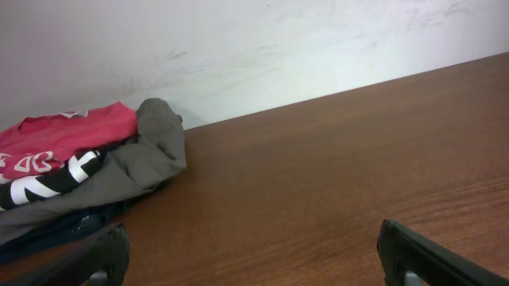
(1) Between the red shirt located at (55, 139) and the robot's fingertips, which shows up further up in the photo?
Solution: the red shirt located at (55, 139)
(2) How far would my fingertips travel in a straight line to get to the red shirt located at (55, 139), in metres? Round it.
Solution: around 0.42 metres
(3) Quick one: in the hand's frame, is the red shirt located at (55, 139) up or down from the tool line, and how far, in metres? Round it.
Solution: down by 0.09 metres
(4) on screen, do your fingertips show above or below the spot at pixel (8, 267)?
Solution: above
